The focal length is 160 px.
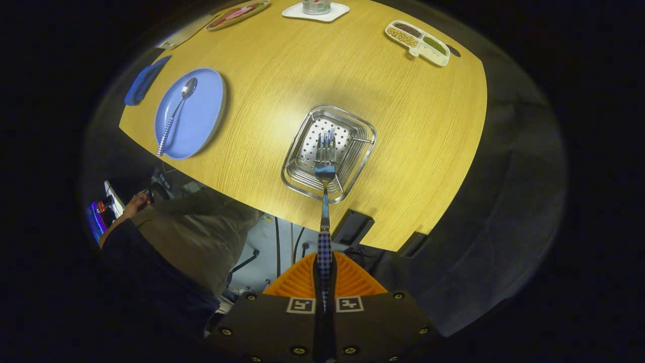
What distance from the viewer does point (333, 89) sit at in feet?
0.717

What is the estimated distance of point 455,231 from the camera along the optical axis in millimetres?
308

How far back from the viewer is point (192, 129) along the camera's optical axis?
8.51 inches

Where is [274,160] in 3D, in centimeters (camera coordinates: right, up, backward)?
(-8.6, 5.2, -25.9)

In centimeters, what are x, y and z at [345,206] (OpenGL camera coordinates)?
(3.4, -3.9, -29.7)

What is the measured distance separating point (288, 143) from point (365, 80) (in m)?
0.178

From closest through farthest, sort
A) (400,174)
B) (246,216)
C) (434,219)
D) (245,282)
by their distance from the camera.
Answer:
(400,174)
(434,219)
(246,216)
(245,282)

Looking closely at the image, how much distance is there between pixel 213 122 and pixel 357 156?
0.791 feet

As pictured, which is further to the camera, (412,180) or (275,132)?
(412,180)

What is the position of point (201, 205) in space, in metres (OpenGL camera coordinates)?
(-0.402, -0.064, -0.418)

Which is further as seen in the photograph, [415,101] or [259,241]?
[259,241]

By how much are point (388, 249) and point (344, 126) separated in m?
0.314

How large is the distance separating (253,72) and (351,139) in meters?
0.223

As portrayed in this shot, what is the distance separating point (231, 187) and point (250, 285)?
66.93 inches

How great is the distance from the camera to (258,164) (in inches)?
10.22

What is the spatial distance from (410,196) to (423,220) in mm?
84

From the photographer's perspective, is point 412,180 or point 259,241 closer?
point 412,180

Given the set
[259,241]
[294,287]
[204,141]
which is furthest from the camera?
[259,241]

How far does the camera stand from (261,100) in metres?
0.219

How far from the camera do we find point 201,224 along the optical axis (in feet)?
1.091

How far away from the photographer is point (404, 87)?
215mm

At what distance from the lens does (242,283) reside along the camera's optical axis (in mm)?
1319

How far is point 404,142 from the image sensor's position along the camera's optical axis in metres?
0.253
